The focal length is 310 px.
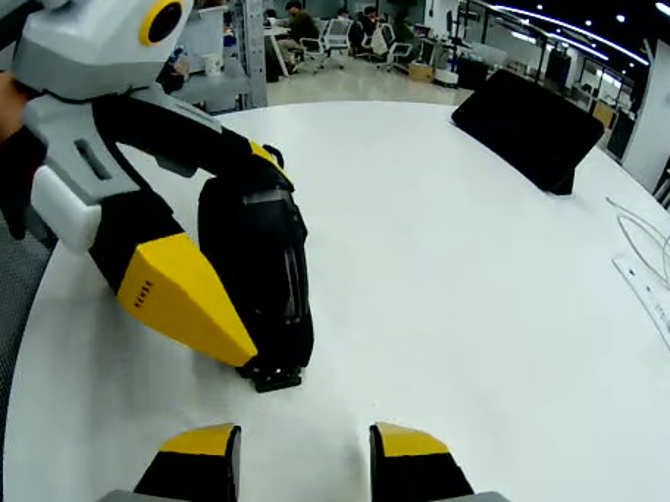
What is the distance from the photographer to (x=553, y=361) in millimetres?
169

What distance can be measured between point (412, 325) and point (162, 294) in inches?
5.90

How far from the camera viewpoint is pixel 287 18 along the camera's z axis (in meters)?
3.627

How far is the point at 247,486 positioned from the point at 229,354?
8.0cm

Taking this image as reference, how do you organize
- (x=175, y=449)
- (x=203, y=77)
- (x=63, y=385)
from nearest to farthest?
(x=175, y=449) → (x=63, y=385) → (x=203, y=77)

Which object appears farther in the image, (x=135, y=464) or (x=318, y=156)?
(x=318, y=156)

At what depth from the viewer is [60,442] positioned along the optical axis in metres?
0.099

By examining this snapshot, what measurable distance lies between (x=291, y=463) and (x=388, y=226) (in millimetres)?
190

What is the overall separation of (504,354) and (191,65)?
1226 millimetres

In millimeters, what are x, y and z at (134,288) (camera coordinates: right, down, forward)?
(-55, 10, 73)

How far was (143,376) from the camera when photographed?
0.469 ft

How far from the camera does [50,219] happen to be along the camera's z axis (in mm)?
59

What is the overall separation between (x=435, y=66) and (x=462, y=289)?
16.028 feet

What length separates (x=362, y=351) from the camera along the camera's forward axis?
170 millimetres

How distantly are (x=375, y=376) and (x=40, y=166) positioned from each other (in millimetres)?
174

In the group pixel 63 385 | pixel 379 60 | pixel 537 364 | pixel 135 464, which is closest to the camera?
pixel 135 464

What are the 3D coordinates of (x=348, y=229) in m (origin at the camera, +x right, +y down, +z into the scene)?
(0.011, -0.017, 0.248)

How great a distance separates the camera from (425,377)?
0.160 m

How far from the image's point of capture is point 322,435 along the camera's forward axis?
13.3cm

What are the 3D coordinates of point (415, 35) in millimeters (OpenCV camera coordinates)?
(1381, -3434, 3999)

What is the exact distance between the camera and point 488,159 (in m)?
0.389

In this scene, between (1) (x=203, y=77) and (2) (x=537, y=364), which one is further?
(1) (x=203, y=77)

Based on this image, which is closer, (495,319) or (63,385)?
(63,385)
